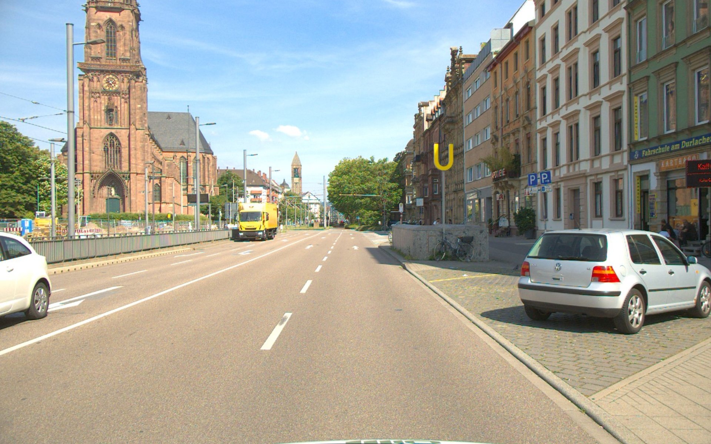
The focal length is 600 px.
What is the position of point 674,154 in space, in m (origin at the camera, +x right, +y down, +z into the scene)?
(13.13, -2.57, 25.09)

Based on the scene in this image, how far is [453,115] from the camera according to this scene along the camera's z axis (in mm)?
77518

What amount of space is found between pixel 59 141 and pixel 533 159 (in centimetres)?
3179

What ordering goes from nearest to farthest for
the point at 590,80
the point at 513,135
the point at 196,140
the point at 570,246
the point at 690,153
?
1. the point at 570,246
2. the point at 690,153
3. the point at 590,80
4. the point at 196,140
5. the point at 513,135

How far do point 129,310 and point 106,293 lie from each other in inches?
131

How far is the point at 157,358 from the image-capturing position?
21.8 ft

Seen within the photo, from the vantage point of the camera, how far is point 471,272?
18467 millimetres

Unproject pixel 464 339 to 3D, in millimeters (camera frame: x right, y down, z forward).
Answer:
(1357, 1515, 7847)

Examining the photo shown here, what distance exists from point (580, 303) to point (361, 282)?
764cm

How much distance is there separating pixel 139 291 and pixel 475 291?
291 inches

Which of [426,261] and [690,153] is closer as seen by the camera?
[426,261]

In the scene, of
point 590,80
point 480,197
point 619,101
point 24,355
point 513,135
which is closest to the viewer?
point 24,355

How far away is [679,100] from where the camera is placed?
24900mm

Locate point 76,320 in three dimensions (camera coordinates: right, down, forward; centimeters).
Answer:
(-437, 149, 917)

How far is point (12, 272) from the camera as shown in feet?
28.7

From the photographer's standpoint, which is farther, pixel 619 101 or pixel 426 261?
pixel 619 101

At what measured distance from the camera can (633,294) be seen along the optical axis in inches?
327

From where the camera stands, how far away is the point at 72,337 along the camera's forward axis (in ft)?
26.0

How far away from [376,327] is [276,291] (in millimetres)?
4903

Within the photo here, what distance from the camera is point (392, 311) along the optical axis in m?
10.3

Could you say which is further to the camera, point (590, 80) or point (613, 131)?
point (590, 80)

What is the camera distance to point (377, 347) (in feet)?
24.2

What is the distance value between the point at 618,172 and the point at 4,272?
28.7 m
